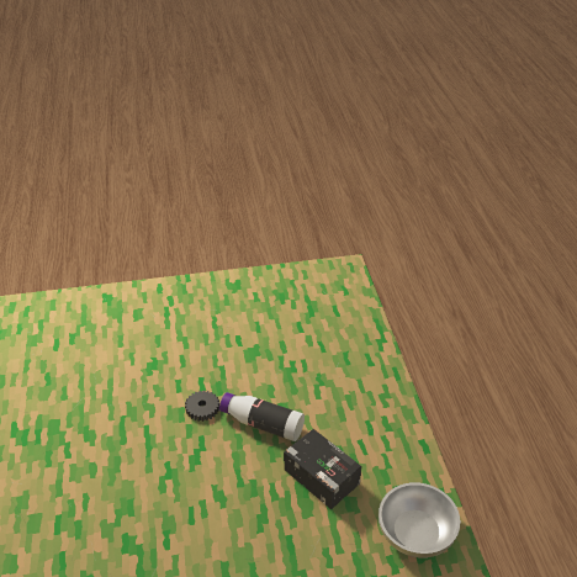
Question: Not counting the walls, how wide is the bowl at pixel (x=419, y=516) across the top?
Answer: Around 9.7 cm.

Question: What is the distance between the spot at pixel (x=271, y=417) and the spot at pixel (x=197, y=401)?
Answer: Around 12.9 cm.

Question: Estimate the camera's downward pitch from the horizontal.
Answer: Around 41 deg.

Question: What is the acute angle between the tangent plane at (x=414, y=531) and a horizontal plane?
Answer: Around 0 deg.

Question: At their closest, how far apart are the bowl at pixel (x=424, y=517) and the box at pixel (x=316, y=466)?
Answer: Around 5.0 cm.

